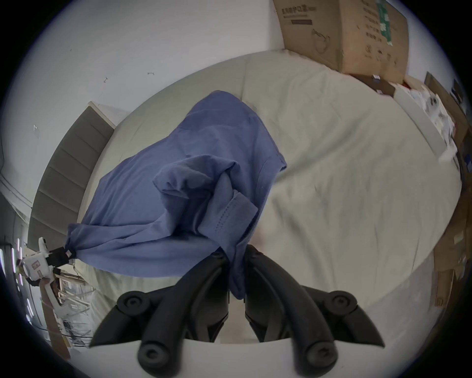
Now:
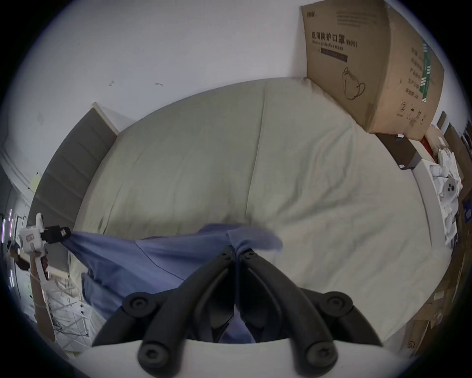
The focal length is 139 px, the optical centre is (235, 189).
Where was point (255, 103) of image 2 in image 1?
[238, 69]
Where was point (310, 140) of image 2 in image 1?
[287, 79]
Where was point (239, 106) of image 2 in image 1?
[225, 73]
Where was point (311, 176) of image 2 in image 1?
[292, 95]
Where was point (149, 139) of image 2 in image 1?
[146, 115]
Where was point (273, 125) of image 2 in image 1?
[255, 76]
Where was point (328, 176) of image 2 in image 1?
[307, 94]
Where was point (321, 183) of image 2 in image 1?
[302, 98]
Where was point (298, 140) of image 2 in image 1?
[277, 80]
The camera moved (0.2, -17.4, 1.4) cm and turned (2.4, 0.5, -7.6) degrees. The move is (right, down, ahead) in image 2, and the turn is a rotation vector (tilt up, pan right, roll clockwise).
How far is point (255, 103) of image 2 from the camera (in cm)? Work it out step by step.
Match in image 1: (238, 69)
Lens distortion: too large to triangulate
Depth ≈ 48.5 cm
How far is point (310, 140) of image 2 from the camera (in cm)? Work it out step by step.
Match in image 1: (287, 79)
Lens distortion: too large to triangulate
Depth ≈ 32.9 cm
